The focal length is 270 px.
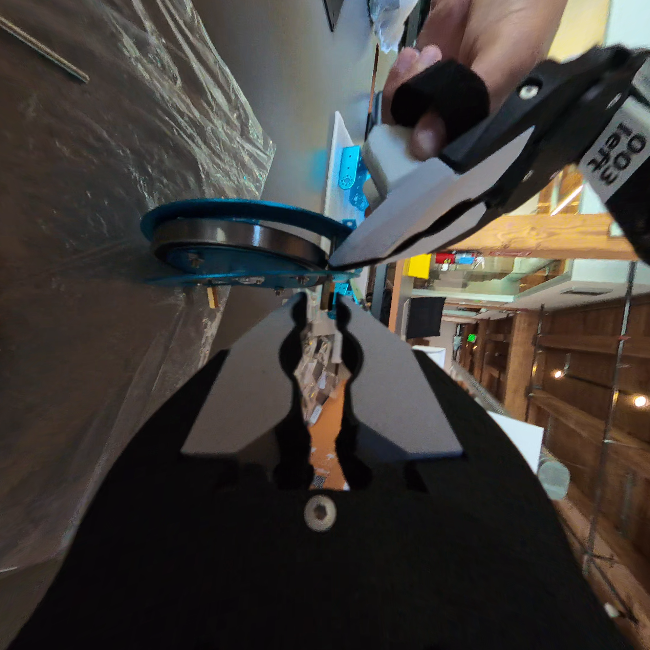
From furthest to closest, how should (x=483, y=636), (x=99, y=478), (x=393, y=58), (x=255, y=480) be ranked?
(x=393, y=58) > (x=99, y=478) > (x=255, y=480) > (x=483, y=636)

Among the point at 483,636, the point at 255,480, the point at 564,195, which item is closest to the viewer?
the point at 483,636

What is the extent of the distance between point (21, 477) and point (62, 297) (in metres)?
0.081

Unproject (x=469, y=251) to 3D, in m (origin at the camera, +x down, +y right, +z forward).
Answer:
(-0.656, 1.296, 2.442)

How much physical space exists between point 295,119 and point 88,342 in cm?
28.6

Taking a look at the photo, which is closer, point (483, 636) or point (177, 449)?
point (483, 636)

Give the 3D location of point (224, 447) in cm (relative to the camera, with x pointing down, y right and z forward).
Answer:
(2.9, -2.4, 6.5)

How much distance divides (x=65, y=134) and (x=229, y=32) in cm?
15.4

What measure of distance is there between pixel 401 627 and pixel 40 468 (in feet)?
0.553

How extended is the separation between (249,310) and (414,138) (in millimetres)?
187

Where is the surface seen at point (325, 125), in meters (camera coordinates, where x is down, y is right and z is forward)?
(-0.261, 0.001, 0.356)

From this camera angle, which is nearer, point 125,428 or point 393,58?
point 125,428

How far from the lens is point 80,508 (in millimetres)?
143

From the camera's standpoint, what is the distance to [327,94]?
35.1 cm

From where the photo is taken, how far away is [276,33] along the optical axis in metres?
0.243

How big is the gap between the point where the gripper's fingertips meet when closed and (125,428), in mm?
139

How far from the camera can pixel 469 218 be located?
0.161m

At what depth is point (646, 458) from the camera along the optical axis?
289.3 centimetres

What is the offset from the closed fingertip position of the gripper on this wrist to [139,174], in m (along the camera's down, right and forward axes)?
(-0.068, -0.102, -0.001)

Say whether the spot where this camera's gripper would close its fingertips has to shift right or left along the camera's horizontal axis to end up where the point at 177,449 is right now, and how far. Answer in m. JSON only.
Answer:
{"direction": "left", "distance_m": 0.034}

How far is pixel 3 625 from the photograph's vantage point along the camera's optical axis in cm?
12.0

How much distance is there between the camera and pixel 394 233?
0.127m

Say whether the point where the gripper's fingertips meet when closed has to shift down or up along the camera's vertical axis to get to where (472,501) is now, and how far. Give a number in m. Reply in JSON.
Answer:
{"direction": "down", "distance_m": 0.050}

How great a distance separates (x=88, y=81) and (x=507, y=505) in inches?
8.60

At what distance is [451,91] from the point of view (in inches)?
4.56

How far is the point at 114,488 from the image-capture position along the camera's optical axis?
57 millimetres

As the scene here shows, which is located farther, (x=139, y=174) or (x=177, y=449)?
(x=139, y=174)
